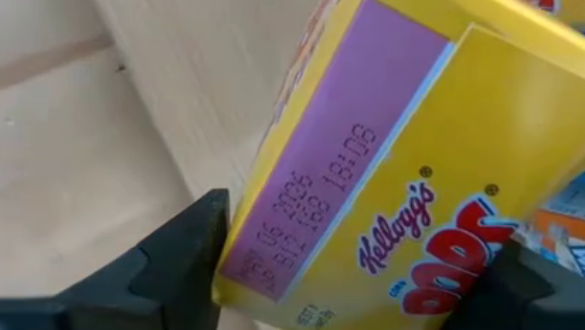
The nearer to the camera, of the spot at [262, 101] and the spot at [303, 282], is the spot at [303, 282].
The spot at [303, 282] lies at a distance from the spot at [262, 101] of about 6.2 inches.
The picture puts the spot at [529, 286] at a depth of 2.6 inches.
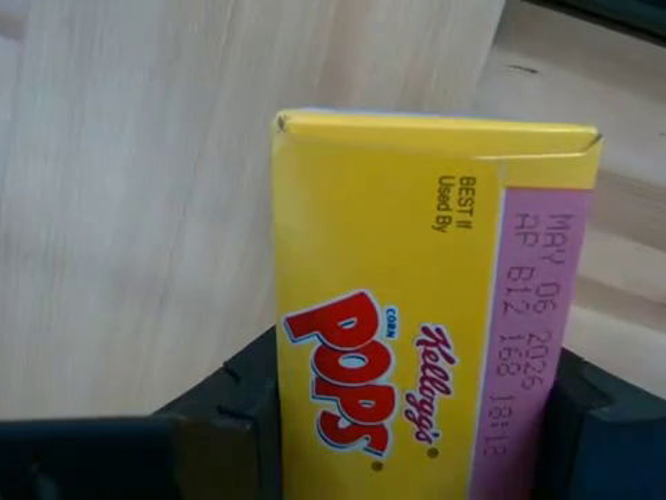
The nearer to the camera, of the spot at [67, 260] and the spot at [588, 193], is the spot at [588, 193].
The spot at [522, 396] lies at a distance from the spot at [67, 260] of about 8.6 inches.
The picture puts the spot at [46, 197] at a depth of 8.4 inches.
